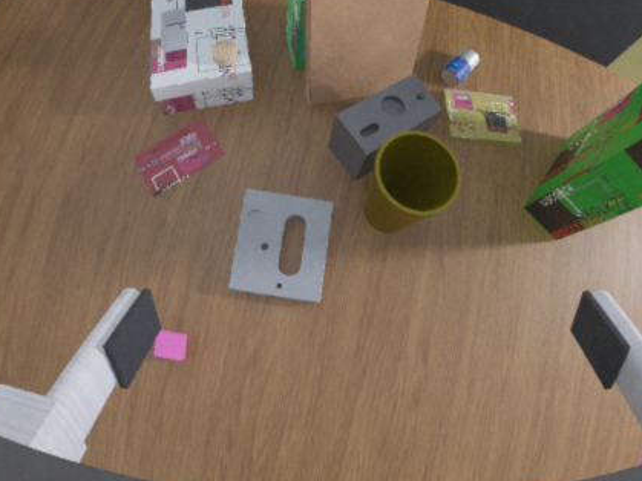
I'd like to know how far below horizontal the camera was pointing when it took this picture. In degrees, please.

77

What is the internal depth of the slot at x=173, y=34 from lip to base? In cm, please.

2.6

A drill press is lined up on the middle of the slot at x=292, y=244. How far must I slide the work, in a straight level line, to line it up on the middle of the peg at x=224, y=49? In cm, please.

19.7

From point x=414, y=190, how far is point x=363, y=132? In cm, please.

7.8

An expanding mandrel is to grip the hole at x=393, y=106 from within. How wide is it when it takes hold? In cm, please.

2.4

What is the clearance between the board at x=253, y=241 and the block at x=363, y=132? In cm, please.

3.5

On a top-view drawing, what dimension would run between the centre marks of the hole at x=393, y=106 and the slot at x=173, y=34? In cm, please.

24.2

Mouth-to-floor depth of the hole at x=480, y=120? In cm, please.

0.4

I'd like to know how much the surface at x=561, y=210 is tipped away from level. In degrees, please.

90

